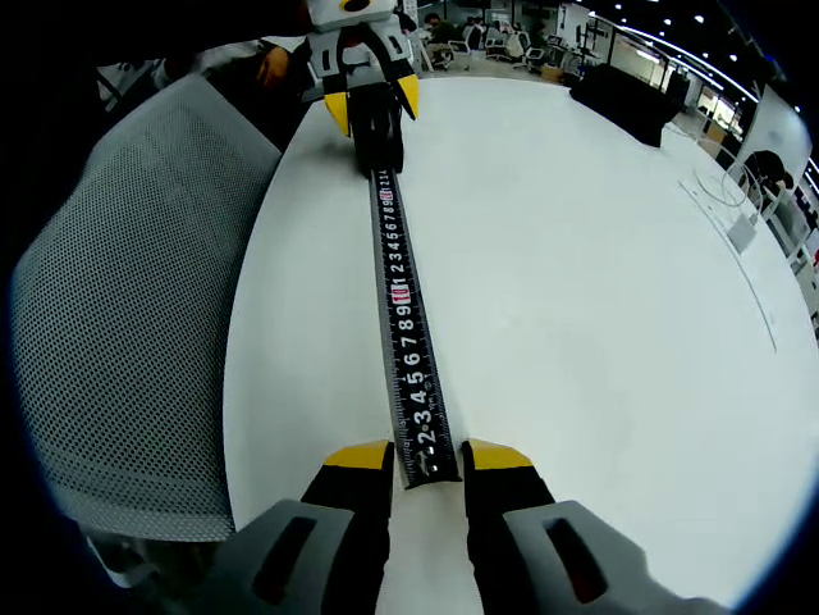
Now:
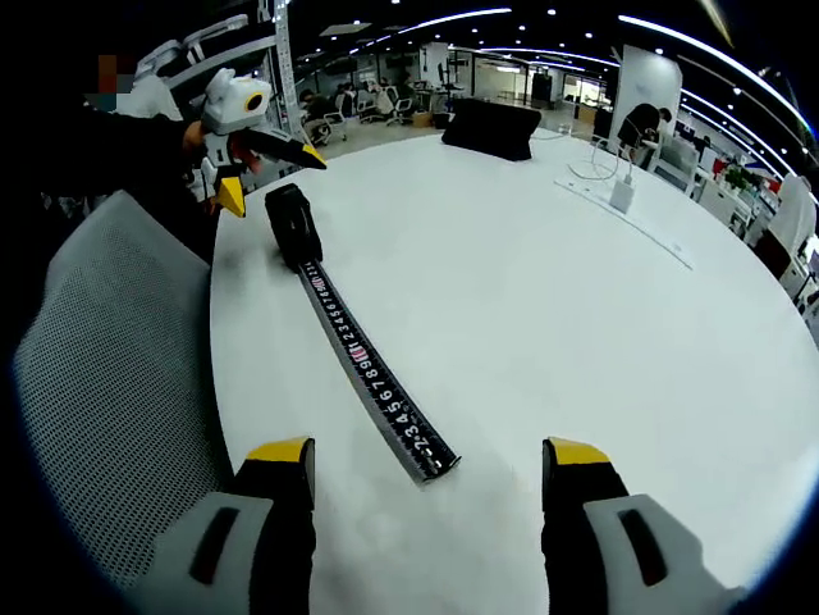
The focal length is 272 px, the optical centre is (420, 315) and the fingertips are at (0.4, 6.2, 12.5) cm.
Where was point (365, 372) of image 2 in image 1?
[399, 320]
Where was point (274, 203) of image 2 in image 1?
[357, 98]
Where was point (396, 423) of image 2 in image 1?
[408, 400]
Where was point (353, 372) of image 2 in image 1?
[386, 315]
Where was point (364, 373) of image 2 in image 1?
[396, 321]
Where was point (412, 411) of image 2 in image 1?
[433, 393]
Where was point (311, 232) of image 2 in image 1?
[395, 137]
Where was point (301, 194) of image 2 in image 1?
[396, 96]
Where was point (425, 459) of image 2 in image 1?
[422, 459]
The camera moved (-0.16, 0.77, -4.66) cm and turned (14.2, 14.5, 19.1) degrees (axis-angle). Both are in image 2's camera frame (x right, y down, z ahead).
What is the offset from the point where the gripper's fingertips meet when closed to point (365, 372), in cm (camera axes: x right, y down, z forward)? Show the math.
Match in image 1: (399, 320)
Lens distortion: small
With the camera's turn undone = (399, 320) rotated by (-14.2, -14.5, -19.1) degrees = (341, 410)
Parallax in y = 410 − 372 = 38 px
Pixels from centre = 410 − 315 = 95 px
Depth = (focal length × move down − pixels from centre × move ahead) ÷ parallax = (272 × 0.77 − 95 × (-4.66)) ÷ 38 = (209.44 − (-442.7)) ÷ 38 = 652.14 ÷ 38 = 17.2 cm
Right of the camera ≈ -3.6 cm
Down from the camera ≈ 3.7 cm
From the fingertips = (right, down, depth) − fingertips = (-3.6, 3.7, 17.2) − (0.4, 6.2, 12.5) = (-4.0, -2.5, 4.7) cm
Between the fingers? no
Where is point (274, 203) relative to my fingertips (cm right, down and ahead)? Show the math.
Match in image 1: (357, 98)
Lens distortion: noticeable, but triangulation still works here
With the camera's turn undone = (357, 98) rotated by (-14.2, -14.5, -19.1) degrees = (237, 214)
Parallax in x = 237 − 274 = -37 px
Pixels from centre = 237 − 420 = -183 px
Depth = (focal length × move right − pixels from centre × move ahead) ÷ parallax = (272 × (-0.16) − (-183) × (-4.66)) ÷ (-37) = (-43.52 − 852.78) ÷ (-37) = -896.3 ÷ (-37) = 24.2 cm
Right of the camera ≈ -15.5 cm
Down from the camera ≈ -11.9 cm
From the fingertips = (right, down, depth) − fingertips = (-15.5, -11.9, 24.2) − (0.4, 6.2, 12.5) = (-15.9, -18.1, 11.7) cm
Between the fingers? no
